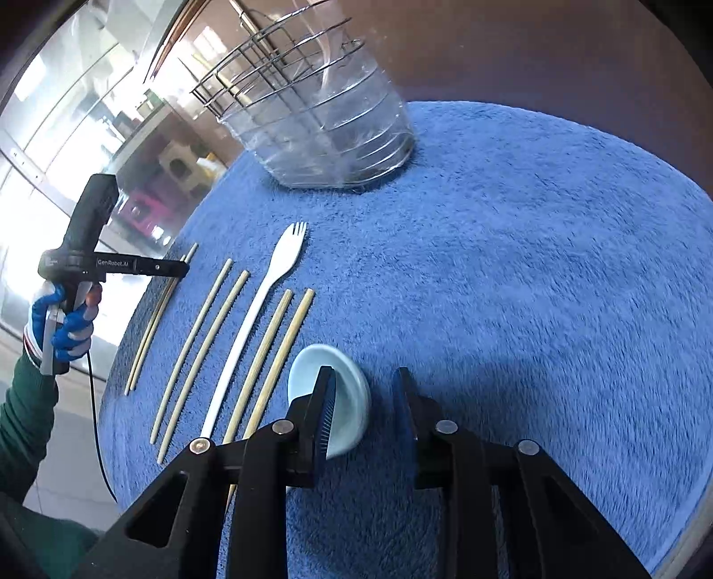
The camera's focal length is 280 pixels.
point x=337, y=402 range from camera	12.1 cm
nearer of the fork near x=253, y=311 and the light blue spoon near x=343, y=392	the light blue spoon
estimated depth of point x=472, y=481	5.5 cm
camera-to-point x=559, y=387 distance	9.2 cm
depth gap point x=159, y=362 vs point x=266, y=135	4.8 cm
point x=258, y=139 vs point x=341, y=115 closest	point x=341, y=115
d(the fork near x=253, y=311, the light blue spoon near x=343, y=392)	9.3 cm
